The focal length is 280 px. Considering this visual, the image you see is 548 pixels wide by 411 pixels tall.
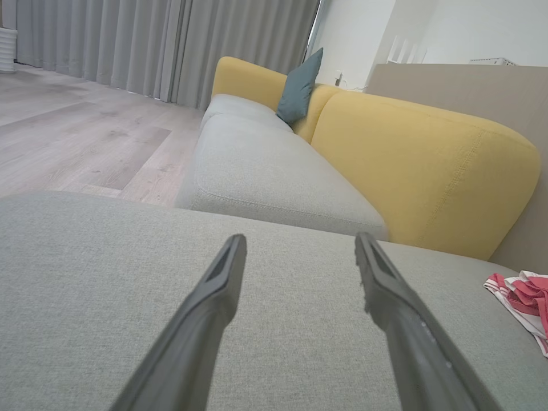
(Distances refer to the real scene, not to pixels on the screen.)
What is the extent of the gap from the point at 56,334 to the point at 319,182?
0.691 metres

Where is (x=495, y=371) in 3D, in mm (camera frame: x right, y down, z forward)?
(251, 189, 280)

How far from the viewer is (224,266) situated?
0.094 metres

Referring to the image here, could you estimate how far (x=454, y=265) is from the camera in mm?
526

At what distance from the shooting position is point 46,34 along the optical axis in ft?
10.125

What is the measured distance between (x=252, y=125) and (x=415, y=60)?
1192 millimetres

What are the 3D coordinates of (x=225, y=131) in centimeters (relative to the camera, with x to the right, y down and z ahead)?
(-18.9, -29.5, 114.0)

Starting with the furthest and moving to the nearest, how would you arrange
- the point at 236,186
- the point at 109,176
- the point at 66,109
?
the point at 66,109
the point at 109,176
the point at 236,186

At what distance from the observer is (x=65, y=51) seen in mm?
3177

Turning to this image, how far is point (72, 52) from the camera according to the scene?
3.189m

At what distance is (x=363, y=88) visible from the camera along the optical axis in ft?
6.117

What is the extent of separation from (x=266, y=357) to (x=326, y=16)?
11.439 feet

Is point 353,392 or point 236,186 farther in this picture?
point 236,186

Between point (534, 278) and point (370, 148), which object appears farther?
point (370, 148)

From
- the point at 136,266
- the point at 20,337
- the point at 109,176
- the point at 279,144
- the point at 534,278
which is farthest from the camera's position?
the point at 109,176

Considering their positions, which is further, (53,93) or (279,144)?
(53,93)

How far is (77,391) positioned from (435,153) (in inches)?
32.17

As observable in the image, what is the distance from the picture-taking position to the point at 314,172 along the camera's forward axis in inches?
35.89

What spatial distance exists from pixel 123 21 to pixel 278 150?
3.187 metres

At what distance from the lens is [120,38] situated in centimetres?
318.9

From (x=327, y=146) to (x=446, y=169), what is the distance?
796 millimetres

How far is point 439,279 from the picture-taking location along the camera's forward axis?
0.438 metres

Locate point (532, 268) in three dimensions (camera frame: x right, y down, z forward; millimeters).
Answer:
(712, 172, 684)
